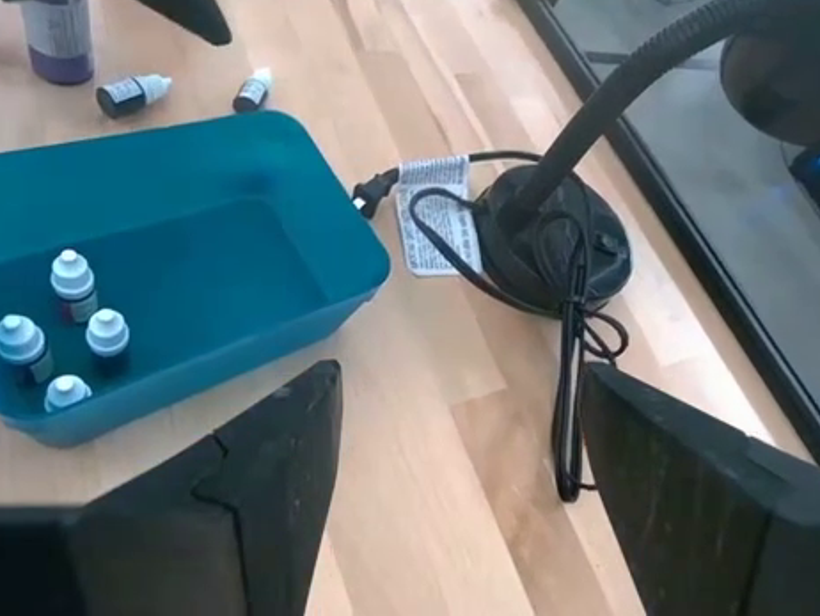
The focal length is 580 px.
Q: Suppose someone pokes the white-capped bottle seen at (20,339) so it slides left in the picture; does it go toward the centre or away from the centre of the frame?
A: away from the centre
Q: After spinning the image a full circle, would the white-capped bottle seen at (20,339) lie right or left of centre?
A: left
Q: Should an alarm that triggers when the white cap seen at (107,331) is left of the gripper in the camera view stay silent?
A: no
